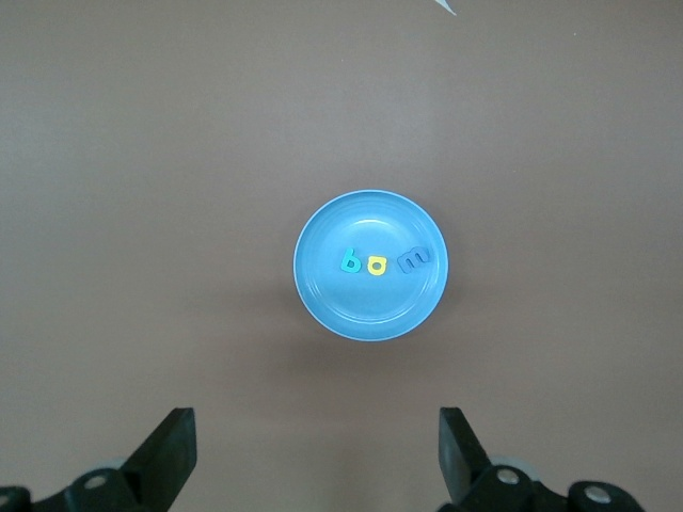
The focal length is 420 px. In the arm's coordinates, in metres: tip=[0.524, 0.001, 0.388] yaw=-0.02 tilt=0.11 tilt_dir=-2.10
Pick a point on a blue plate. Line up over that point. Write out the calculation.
Blue plate: pixel (370, 256)
Where the gripper would land: (352, 254)
Error right in the image ≈ 0.024 m
Error up in the image ≈ -0.005 m
Image right, in the arm's axes = (cos(yaw), sin(yaw)) = (cos(-0.02), sin(-0.02)) = (1.000, -0.020)
Image up, in the arm's axes = (-sin(yaw), cos(yaw)) = (0.020, 1.000)
Move = error right · image right + error up · image up = 0.024 · (1.000, -0.020) + (-0.005) · (0.020, 1.000) = (0.024, -0.005) m
Target = tip + move = (0.524, 0.001) + (0.024, -0.005) = (0.548, -0.004) m
Length of the move = √(0.024² + (-0.005)²) = 0.025 m
Lined up before the move (within 0.02 m)? 0.025 ≥ 0.02, so no
